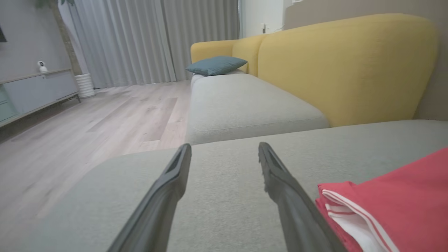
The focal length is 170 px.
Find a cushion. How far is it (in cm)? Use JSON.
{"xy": [217, 65], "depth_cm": 160.3}
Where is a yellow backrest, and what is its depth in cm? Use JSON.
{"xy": [352, 64], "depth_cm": 57.3}
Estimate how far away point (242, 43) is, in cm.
203.2
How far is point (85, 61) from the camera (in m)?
3.203
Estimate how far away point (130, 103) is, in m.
2.280
